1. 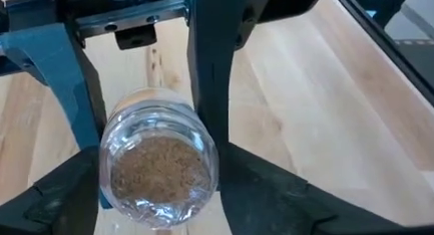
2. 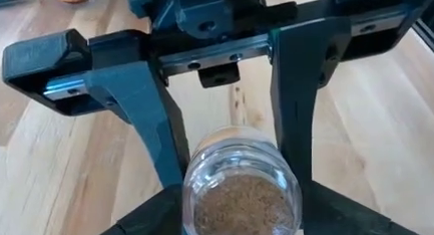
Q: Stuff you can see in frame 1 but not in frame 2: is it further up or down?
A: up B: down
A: B
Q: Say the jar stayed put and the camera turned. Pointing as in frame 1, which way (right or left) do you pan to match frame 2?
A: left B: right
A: A
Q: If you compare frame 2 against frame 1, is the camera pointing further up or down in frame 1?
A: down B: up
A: A
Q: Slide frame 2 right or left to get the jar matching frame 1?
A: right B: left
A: B
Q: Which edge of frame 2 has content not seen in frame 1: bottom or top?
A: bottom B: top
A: B
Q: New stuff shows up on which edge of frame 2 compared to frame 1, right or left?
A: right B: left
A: B
